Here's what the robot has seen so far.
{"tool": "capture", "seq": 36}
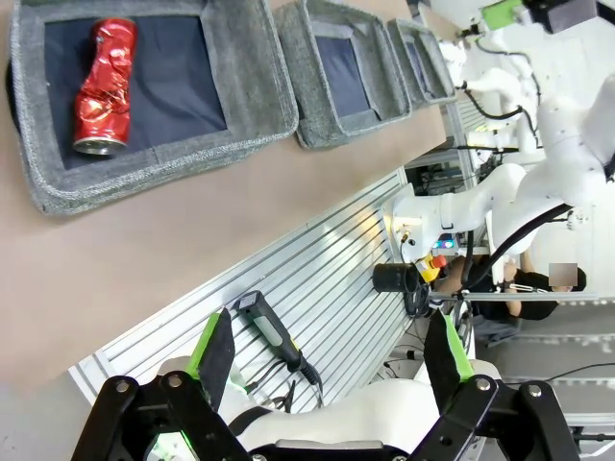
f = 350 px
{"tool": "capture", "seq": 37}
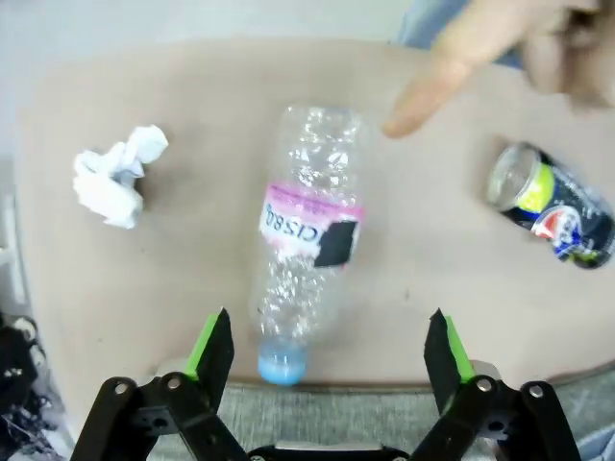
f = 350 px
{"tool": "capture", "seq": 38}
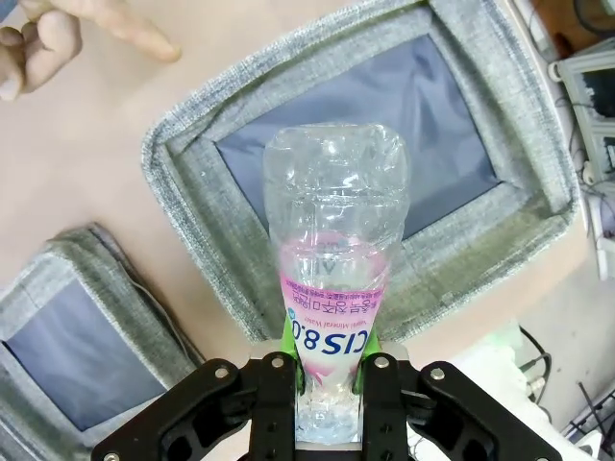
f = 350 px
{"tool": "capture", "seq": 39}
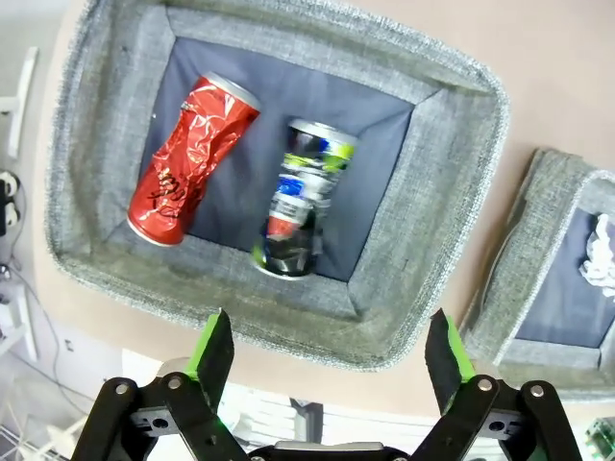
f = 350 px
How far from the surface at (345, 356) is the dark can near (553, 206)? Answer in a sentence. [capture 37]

The dark can near (553, 206) and the surface at (345, 356) sit about 181 millimetres from each other.

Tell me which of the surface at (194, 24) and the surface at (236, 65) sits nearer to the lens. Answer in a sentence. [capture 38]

Between the surface at (194, 24) and the surface at (236, 65), the one closer to the camera is the surface at (236, 65).

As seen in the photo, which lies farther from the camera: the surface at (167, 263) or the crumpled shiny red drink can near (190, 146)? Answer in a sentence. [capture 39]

Checking the surface at (167, 263) against the crumpled shiny red drink can near (190, 146), the farther from the camera turns out to be the surface at (167, 263).

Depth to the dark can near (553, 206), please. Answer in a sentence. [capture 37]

The range from the camera to the dark can near (553, 206) is 183 millimetres.

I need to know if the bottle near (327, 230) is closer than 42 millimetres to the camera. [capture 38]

No

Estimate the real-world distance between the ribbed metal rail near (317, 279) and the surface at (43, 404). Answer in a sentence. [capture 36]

The distance separating the ribbed metal rail near (317, 279) and the surface at (43, 404) is roughly 579 millimetres.

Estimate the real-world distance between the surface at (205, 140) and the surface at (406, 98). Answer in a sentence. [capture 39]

The actual distance between the surface at (205, 140) and the surface at (406, 98) is close to 155 millimetres.

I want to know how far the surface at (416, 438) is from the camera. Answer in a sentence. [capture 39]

From the lens, the surface at (416, 438) is about 564 millimetres away.

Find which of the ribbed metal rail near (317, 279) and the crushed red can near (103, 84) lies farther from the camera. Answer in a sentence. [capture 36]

Of the ribbed metal rail near (317, 279) and the crushed red can near (103, 84), the one sitting further away is the ribbed metal rail.

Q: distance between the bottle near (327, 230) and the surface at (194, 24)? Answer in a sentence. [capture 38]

The straight-line distance between the bottle near (327, 230) and the surface at (194, 24) is 254 millimetres.

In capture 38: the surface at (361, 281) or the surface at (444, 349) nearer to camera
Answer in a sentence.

Looking at the surface at (361, 281) and the surface at (444, 349), the camera sits closer to the surface at (361, 281).

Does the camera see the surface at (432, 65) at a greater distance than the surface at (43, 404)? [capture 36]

Yes

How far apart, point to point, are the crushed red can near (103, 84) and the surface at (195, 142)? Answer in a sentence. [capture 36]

The segment joining the crushed red can near (103, 84) and the surface at (195, 142) has a length of 133 millimetres.

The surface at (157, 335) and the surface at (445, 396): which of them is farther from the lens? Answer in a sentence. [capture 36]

Measured from the camera, the farther of the surface at (157, 335) and the surface at (445, 396) is the surface at (157, 335).

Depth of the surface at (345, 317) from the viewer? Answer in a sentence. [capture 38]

The image puts the surface at (345, 317) at a depth of 107 millimetres.

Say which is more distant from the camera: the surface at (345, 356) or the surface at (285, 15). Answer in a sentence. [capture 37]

As for the surface at (345, 356) and the surface at (285, 15), the farther away is the surface at (345, 356).

